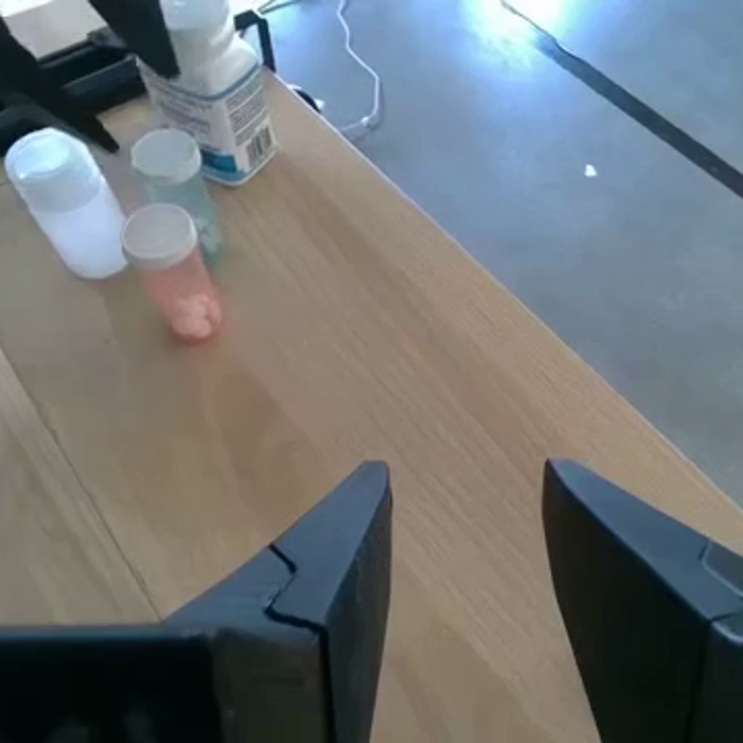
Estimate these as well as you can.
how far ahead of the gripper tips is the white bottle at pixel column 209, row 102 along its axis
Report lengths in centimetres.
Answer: about 22.4 centimetres
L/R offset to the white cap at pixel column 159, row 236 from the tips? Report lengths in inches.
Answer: left by 4.2 inches
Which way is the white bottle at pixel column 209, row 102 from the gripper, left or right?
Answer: left
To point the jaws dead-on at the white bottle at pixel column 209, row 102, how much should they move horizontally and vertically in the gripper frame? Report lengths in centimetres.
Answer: left by 10.3 centimetres / up by 6.4 centimetres
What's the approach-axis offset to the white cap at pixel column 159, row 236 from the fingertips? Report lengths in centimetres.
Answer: about 15.2 centimetres
